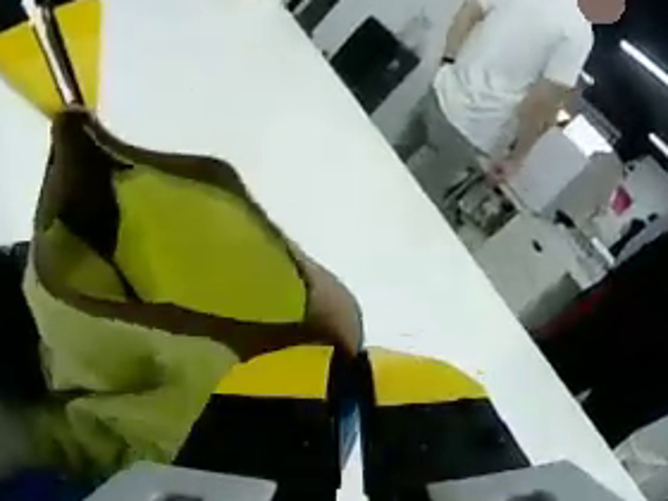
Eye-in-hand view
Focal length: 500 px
### From where the camera sits, does the spot at (44, 156) lie nearer than the spot at (635, 127)? (yes/no)
yes

### Depth-wise, which is further back, the spot at (87, 79) or the spot at (478, 110)?
the spot at (478, 110)

### depth check: the spot at (413, 418) vs the spot at (218, 53), which is farther
the spot at (218, 53)

### does the spot at (528, 237) exceed 400 centimetres in distance from the camera
(yes/no)
no

### What distance separates the spot at (413, 418) from the spot at (44, 156) (cm)?
approx. 41.0 centimetres

### Report the point-to-point distance between the spot at (478, 110) and the spot at (635, 127). [cm]
approx. 385.4 centimetres

### If I drew a straight line from the spot at (218, 53) to the spot at (528, 237), how long would it be (cm)?
approx. 185.2 centimetres

